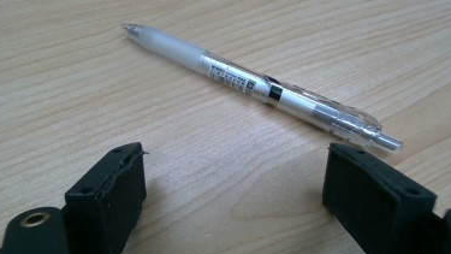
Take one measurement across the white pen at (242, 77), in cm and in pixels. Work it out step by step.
Actual span ≈ 15.1 cm
Opposite edges: (123, 26), (401, 145)
Span in the image = √((401 − 123)² + (145 − 26)²) = 302 px
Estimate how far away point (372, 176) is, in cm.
7.0
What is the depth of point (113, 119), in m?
0.125
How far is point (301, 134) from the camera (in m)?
0.121
